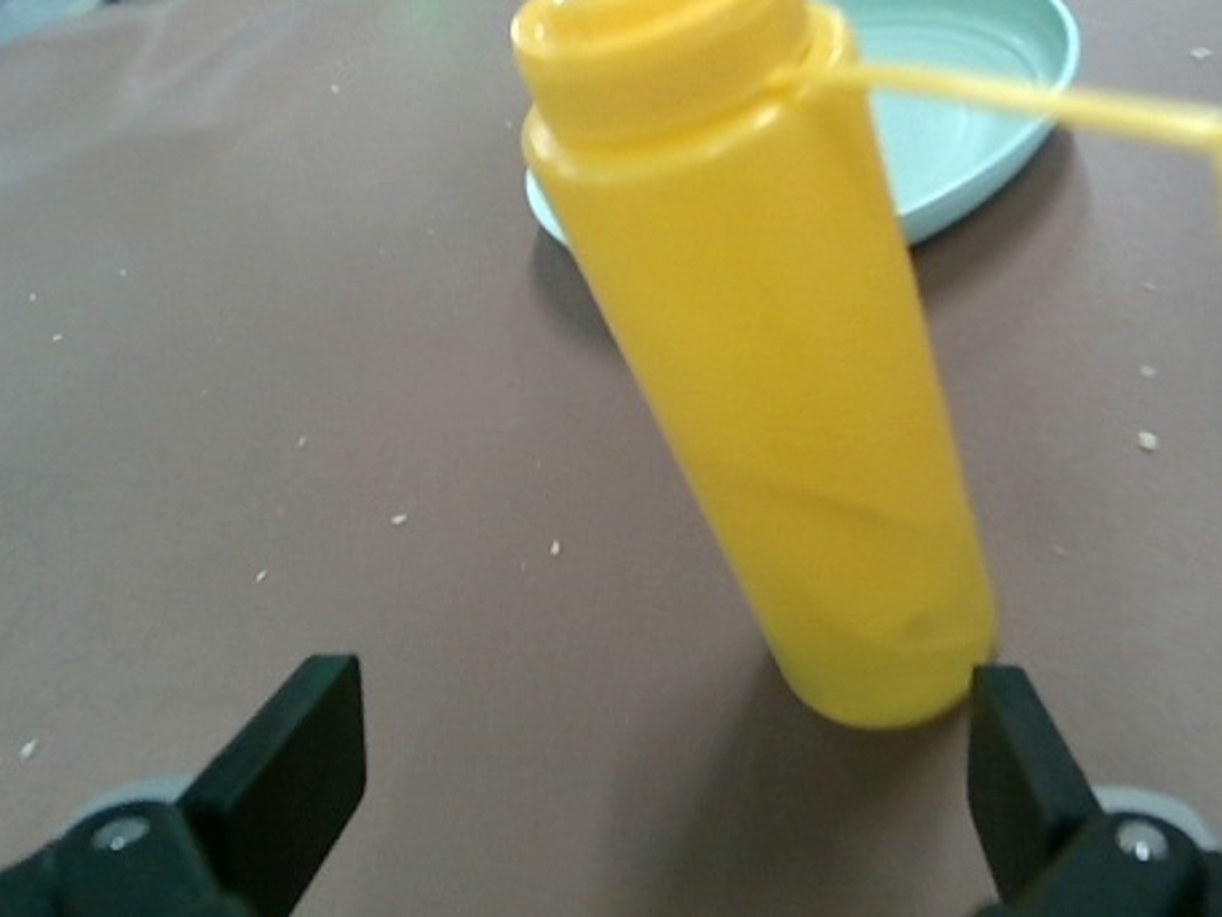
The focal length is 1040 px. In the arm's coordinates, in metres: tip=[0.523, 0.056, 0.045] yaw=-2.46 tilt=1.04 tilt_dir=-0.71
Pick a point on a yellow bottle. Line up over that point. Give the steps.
Yellow bottle: at (717, 185)
Where the gripper would land: (772, 833)
Error right in the picture ~ 0.032 m (measured parallel to the ground, though from here the point appears left of the landing spot)
Error up in the picture ~ 0.016 m
Picture right, in the arm's axes = (cos(yaw), sin(yaw)) = (cos(-2.46), sin(-2.46)) = (-0.777, -0.630)
Picture up, in the arm's axes = (-sin(yaw), cos(yaw)) = (0.630, -0.777)
Move = error right * picture right + error up * picture up = 0.032 * (-0.777, -0.630) + 0.016 * (0.630, -0.777) = (-0.015, -0.033) m
New position = tip + move = (0.523, 0.056) + (-0.015, -0.033) = (0.508, 0.023) m
Length of the move = sqrt((-0.015)**2 + (-0.033)**2) = 0.036 m
Lined up already (within 0.02 m)? 0.036 >= 0.02, so no
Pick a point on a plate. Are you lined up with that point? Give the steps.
Plate: at (971, 17)
Where the gripper would land: (772, 833)
Error right in the picture ~ 0.096 m
Error up in the picture ~ 0.287 m
Picture right, in the arm's axes = (cos(yaw), sin(yaw)) = (cos(-2.46), sin(-2.46)) = (-0.777, -0.630)
Picture up, in the arm's axes = (-sin(yaw), cos(yaw)) = (0.630, -0.777)
Move = error right * picture right + error up * picture up = 0.096 * (-0.777, -0.630) + 0.287 * (0.630, -0.777) = (0.106, -0.283) m
New position = tip + move = (0.523, 0.056) + (0.106, -0.283) = (0.629, -0.227) m
Length of the move = sqrt(0.106**2 + (-0.283)**2) = 0.302 m
Lined up (within 0.02 m)? 0.302 >= 0.02, so no
